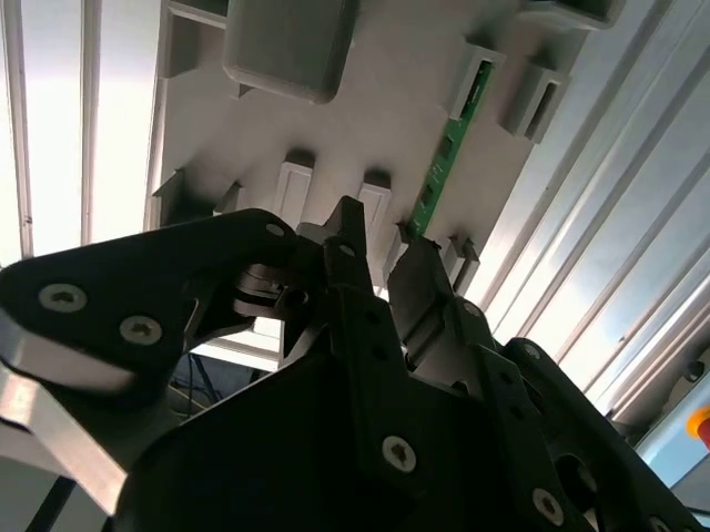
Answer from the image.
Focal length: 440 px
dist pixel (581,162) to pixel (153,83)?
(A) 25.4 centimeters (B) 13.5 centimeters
A
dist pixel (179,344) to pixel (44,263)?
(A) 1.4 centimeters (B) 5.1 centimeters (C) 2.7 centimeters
C
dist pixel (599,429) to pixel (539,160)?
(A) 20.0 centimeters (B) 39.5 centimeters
A
